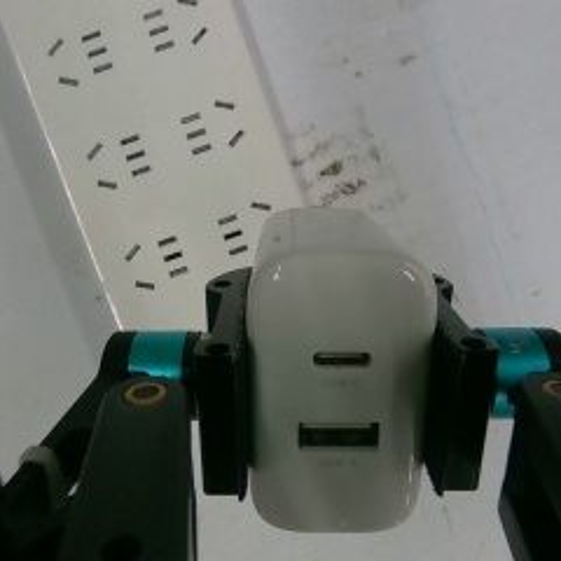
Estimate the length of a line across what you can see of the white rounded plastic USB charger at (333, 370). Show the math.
Actual size ~ 2.8 cm
Opposite edges: (254, 365), (426, 378)
Size in pixels = sqrt((426 - 254)**2 + (378 - 365)**2) = 172 px
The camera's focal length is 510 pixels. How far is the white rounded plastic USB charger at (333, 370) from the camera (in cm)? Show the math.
Depth = focal length * actual size / size in pixels = 510 * 2.8 / 172 = 8.3 cm
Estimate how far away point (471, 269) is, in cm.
23.6
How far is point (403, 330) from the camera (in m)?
0.081
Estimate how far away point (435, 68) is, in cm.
23.0
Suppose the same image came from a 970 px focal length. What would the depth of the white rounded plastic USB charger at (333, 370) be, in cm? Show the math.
Depth = focal length * actual size / size in pixels = 970 * 2.8 / 172 = 15.8 cm
